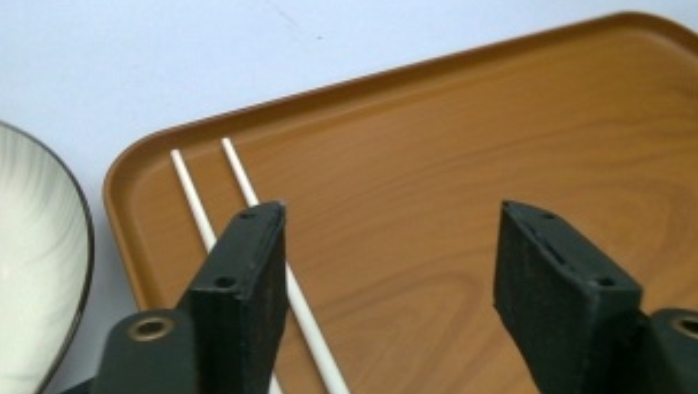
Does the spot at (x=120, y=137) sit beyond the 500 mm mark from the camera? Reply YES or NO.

NO

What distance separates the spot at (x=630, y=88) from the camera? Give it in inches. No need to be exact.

12 in

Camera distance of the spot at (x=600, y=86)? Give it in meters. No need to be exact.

0.31 m

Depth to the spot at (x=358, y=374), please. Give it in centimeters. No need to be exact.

17 cm

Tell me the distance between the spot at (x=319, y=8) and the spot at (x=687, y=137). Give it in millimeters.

236 mm

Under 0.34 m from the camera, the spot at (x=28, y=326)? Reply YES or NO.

YES

